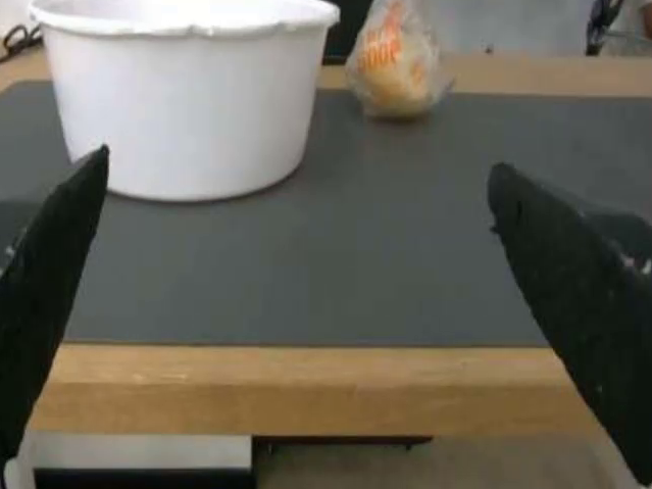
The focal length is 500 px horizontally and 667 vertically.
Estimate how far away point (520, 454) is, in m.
1.255
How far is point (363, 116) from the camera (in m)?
0.516
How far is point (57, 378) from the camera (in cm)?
22.3
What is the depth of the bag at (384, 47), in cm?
46.7
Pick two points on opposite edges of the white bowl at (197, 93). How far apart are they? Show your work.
Actual size ≈ 18.2 cm
Opposite edges: (57, 100), (315, 88)
Size in pixels = √((315 - 57)² + (100 - 88)²) = 258 px
